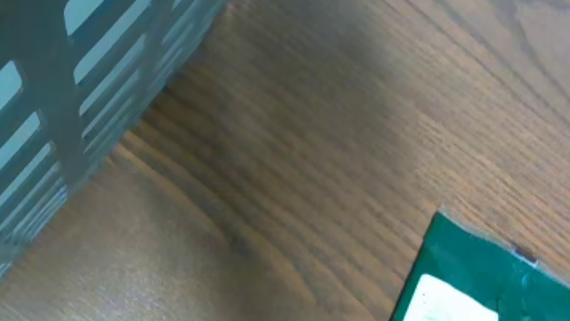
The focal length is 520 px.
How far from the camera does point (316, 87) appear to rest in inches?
12.95

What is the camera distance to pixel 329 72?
13.16 inches

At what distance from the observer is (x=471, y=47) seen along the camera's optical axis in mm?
371

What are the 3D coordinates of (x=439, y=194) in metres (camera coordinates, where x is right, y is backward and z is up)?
(0.094, -0.335, -0.022)

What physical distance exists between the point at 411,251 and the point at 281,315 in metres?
0.089

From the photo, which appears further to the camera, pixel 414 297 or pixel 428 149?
pixel 428 149

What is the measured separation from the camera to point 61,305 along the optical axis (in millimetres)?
254

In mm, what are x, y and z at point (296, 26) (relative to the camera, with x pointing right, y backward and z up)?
(6, -336, 83)

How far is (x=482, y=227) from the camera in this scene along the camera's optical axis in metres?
0.338

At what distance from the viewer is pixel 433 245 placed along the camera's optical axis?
32.3cm

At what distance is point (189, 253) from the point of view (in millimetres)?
280

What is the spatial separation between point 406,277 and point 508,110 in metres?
0.136

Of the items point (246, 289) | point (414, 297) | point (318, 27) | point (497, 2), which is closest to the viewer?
point (246, 289)

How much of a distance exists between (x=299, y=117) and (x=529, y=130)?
0.521 ft

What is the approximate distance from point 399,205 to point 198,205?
123 mm

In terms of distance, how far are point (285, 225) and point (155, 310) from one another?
0.087 meters

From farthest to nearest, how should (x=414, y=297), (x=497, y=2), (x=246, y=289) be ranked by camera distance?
(x=497, y=2), (x=414, y=297), (x=246, y=289)

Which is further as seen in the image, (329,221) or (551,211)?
(551,211)

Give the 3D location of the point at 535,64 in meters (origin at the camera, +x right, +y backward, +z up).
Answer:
(0.168, -0.382, 0.064)

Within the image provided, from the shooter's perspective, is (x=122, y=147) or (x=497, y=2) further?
(x=497, y=2)

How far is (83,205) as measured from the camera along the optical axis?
27.0 centimetres

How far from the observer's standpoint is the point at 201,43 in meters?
0.315

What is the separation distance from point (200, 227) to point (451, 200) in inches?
6.22
